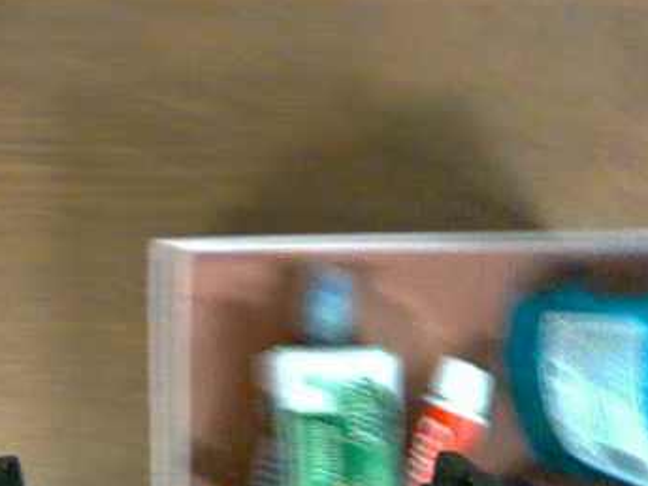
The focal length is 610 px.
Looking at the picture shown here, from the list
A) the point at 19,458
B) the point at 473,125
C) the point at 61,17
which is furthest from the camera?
the point at 473,125

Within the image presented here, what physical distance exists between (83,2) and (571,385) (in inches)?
10.72

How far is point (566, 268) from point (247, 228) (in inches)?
5.88

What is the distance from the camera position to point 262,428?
27.9cm

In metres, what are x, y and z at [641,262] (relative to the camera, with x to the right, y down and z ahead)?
(0.112, 0.008, 0.237)

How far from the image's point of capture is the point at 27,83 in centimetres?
27.6

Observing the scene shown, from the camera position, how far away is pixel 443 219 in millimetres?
306

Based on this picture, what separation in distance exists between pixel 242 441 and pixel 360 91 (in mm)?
177

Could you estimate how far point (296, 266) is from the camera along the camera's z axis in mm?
290

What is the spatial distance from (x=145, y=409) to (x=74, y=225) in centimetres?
9.2

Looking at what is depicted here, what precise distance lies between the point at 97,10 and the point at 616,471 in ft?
0.967

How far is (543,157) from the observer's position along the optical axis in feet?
1.053

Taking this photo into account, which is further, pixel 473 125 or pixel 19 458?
pixel 473 125

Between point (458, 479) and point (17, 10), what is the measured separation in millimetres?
292

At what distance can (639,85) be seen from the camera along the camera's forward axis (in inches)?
13.20

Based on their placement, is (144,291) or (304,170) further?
(304,170)

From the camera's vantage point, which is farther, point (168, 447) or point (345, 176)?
point (345, 176)

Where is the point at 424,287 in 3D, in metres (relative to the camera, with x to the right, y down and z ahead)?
(0.046, 0.021, 0.300)

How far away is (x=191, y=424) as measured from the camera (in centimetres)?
27.3

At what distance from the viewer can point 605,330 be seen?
23.1 cm

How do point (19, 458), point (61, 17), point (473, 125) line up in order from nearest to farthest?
point (19, 458) → point (61, 17) → point (473, 125)

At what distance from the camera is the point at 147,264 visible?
10.93 inches

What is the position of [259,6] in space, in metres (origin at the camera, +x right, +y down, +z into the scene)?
(-0.033, -0.115, 0.302)
